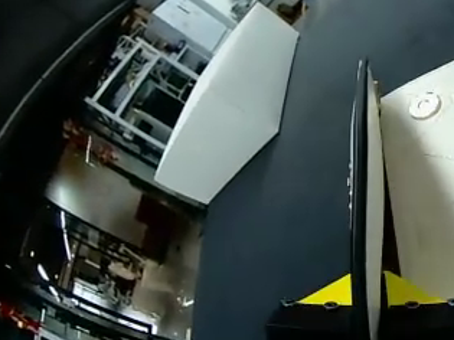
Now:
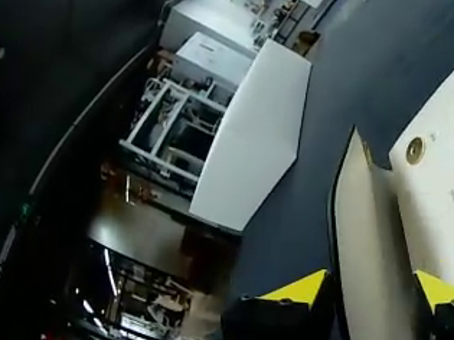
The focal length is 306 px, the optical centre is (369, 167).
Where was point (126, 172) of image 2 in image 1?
[88, 131]
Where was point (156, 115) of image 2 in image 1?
[124, 75]
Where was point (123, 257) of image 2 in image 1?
[79, 220]
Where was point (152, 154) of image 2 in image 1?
[116, 115]
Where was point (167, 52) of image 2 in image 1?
[144, 10]
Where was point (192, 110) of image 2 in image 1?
[161, 72]
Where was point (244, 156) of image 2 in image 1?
[221, 123]
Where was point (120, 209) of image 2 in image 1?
[78, 170]
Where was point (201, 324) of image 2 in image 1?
[152, 295]
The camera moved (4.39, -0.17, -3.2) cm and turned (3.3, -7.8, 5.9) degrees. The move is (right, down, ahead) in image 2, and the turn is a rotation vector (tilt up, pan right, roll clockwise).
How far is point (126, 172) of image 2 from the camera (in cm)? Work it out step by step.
In image 1: (88, 131)
Lens distortion: too large to triangulate
Depth ≈ 237.8 cm
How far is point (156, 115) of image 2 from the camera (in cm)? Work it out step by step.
In image 1: (124, 75)
Lens distortion: too large to triangulate
Depth ≈ 320.4 cm
